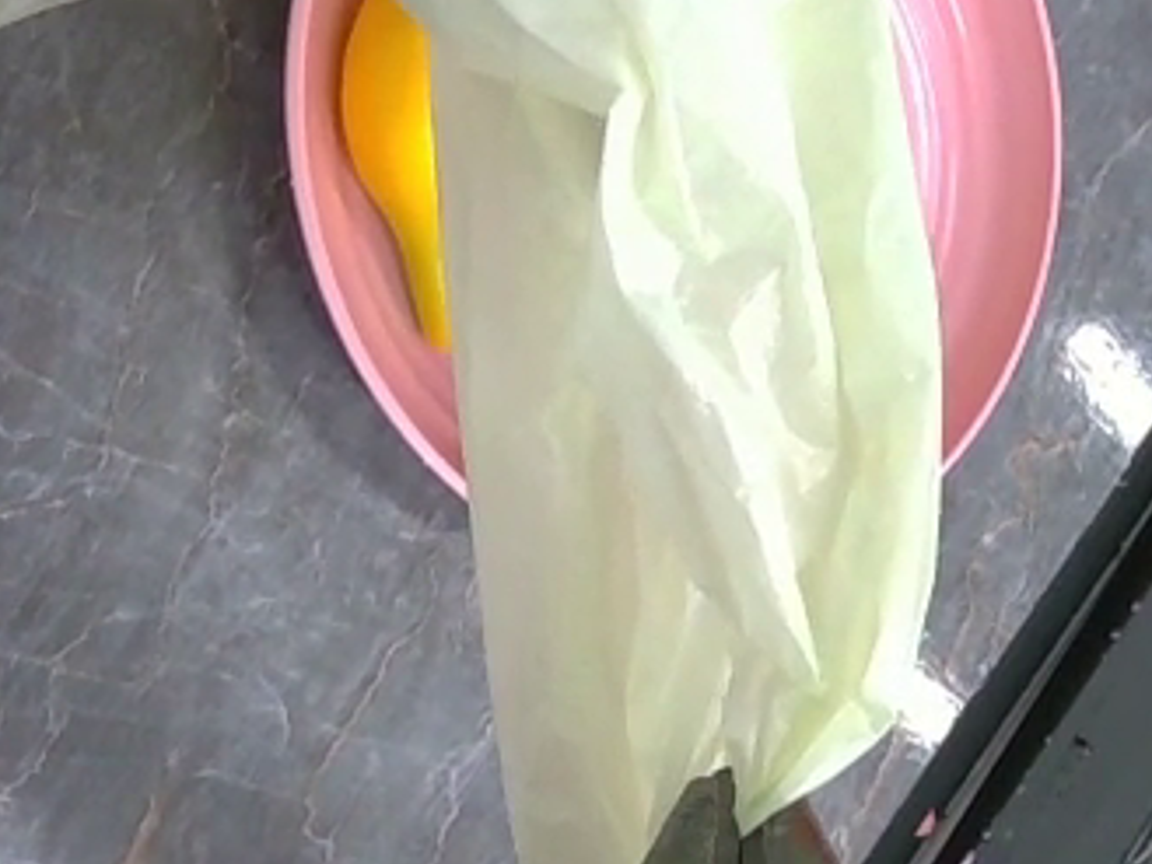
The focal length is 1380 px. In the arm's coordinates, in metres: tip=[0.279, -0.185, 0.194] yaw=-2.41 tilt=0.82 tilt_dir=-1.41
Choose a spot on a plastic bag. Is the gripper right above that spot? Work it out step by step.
Plastic bag: at (695, 327)
Where the gripper would land: (332, 562)
Offset right in the image ~ -0.003 m
Offset up in the image ~ 0.050 m
Image right, in the arm's axes = (cos(yaw), sin(yaw)) = (cos(-2.41), sin(-2.41)) = (-0.744, -0.668)
Image up, in the arm's axes = (-sin(yaw), cos(yaw)) = (0.668, -0.744)
Move = offset right * image right + offset up * image up = -0.003 * (-0.744, -0.668) + 0.050 * (0.668, -0.744) = (0.036, -0.035) m
Target = tip + move = (0.279, -0.185) + (0.036, -0.035) = (0.315, -0.220) m
Distance to move = sqrt(0.036**2 + (-0.035)**2) = 0.050 m
Lined up (within 0.02 m)? 0.050 >= 0.02, so no
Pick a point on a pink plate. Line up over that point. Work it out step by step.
Pink plate: at (975, 57)
Where the gripper would land: (332, 562)
Offset right in the image ~ 0.167 m
Offset up in the image ~ 0.117 m
Image right, in the arm's axes = (cos(yaw), sin(yaw)) = (cos(-2.41), sin(-2.41)) = (-0.744, -0.668)
Image up, in the arm's axes = (-sin(yaw), cos(yaw)) = (0.668, -0.744)
Move = offset right * image right + offset up * image up = 0.167 * (-0.744, -0.668) + 0.117 * (0.668, -0.744) = (-0.046, -0.199) m
Target = tip + move = (0.279, -0.185) + (-0.046, -0.199) = (0.233, -0.384) m
Distance to move = sqrt((-0.046)**2 + (-0.199)**2) = 0.204 m
Lined up to begin with (within 0.02 m)? 0.204 >= 0.02, so no
